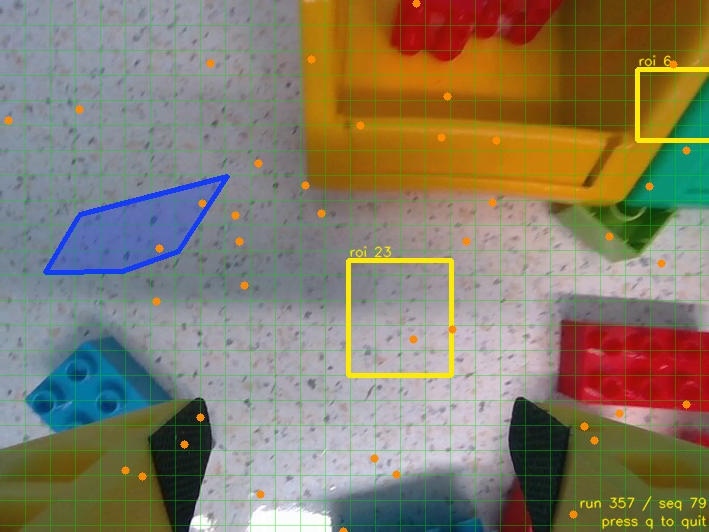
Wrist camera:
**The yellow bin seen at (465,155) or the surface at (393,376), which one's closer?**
yellow bin seen at (465,155)

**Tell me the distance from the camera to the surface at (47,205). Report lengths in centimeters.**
18.2

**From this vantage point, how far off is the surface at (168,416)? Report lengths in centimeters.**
7.9

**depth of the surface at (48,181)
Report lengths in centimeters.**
18.3

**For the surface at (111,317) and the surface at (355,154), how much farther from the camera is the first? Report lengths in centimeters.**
3.0

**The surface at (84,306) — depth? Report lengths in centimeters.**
18.0

